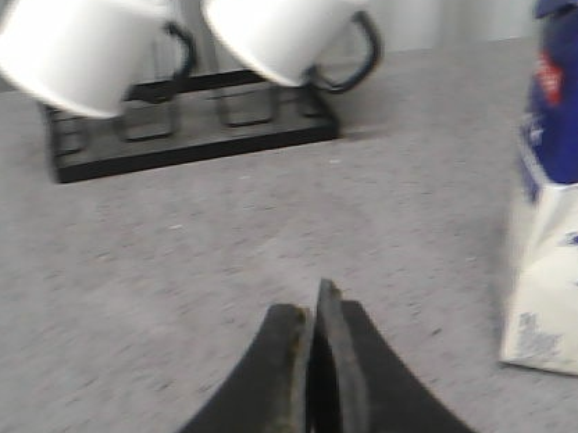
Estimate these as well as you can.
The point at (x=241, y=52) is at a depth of 0.47 meters.
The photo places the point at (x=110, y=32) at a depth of 0.42 meters.
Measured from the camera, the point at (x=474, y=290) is 0.40 meters away.
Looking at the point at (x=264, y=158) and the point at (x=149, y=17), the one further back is the point at (x=264, y=158).
